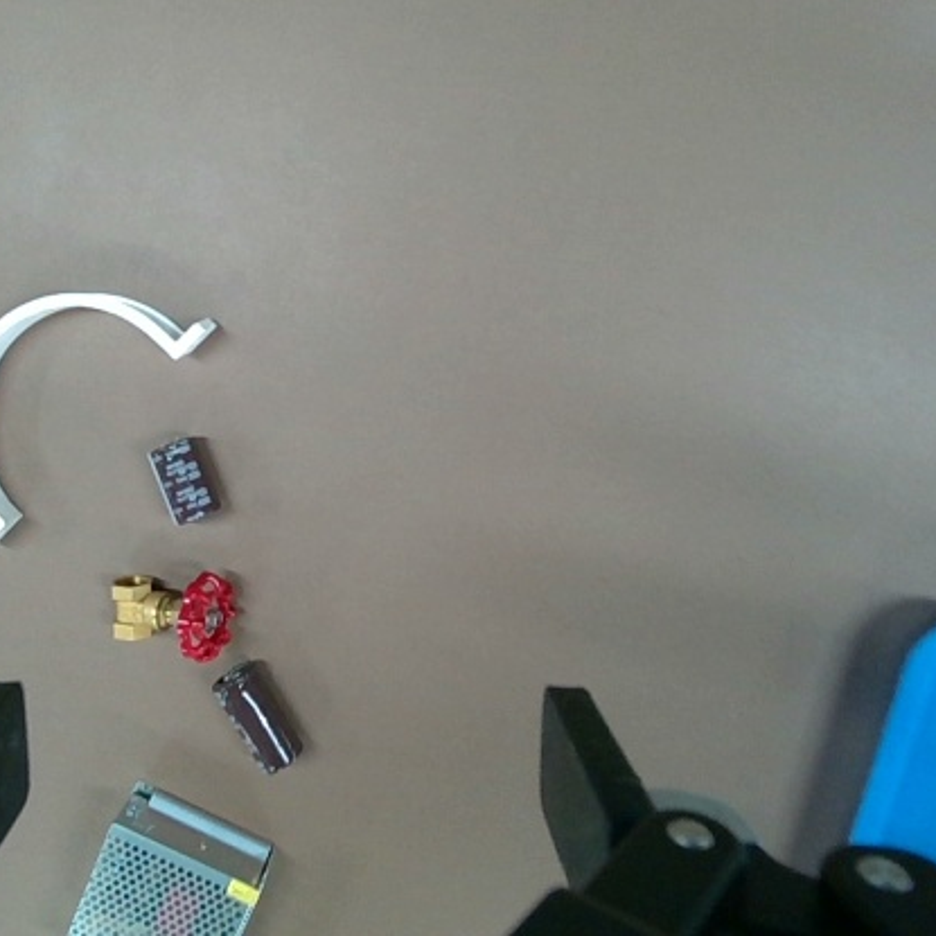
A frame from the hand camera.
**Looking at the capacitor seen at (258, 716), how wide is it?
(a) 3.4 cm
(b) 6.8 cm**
(a) 3.4 cm

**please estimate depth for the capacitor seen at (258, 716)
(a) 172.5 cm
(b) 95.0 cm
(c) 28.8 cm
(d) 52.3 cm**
(d) 52.3 cm

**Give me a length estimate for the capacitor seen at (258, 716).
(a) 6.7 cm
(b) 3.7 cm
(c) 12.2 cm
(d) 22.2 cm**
(a) 6.7 cm

